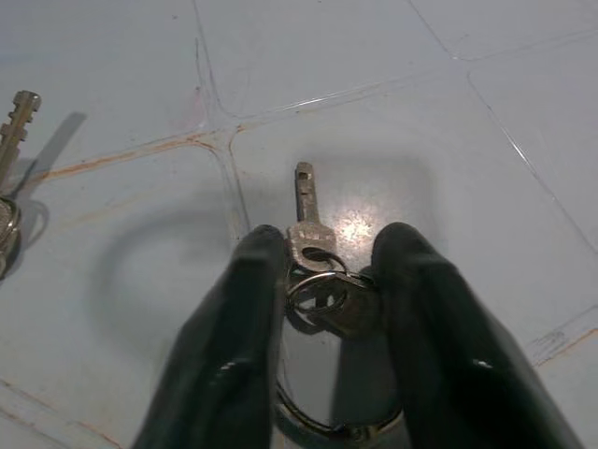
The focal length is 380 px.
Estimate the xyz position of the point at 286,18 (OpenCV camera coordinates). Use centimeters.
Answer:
(-0.6, -8.6, 16.2)

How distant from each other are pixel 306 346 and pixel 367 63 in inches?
4.54

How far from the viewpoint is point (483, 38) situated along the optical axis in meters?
0.175

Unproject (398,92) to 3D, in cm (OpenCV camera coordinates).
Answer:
(3.9, -5.0, 14.9)

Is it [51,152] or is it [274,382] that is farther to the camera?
[51,152]

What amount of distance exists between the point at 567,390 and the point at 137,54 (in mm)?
175

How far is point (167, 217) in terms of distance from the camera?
11.1 centimetres

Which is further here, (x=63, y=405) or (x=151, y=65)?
(x=151, y=65)

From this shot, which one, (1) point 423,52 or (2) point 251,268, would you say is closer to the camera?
(2) point 251,268

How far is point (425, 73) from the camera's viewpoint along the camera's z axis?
157 mm

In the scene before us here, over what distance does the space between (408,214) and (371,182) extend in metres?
0.016

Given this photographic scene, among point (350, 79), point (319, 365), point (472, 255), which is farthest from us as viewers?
point (350, 79)

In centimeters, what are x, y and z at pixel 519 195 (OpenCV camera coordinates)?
(7.6, -0.8, 13.1)

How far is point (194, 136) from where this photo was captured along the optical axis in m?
0.127

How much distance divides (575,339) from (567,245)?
31mm

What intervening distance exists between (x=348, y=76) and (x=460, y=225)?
72 millimetres

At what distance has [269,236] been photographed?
103 millimetres

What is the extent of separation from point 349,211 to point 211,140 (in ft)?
0.169

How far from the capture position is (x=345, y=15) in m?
0.168

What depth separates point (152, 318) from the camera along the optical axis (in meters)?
0.097

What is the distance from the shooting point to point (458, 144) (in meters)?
0.140

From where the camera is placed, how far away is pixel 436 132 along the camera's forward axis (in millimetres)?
141

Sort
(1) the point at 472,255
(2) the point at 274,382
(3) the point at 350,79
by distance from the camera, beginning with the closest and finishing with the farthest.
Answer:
(2) the point at 274,382 → (1) the point at 472,255 → (3) the point at 350,79
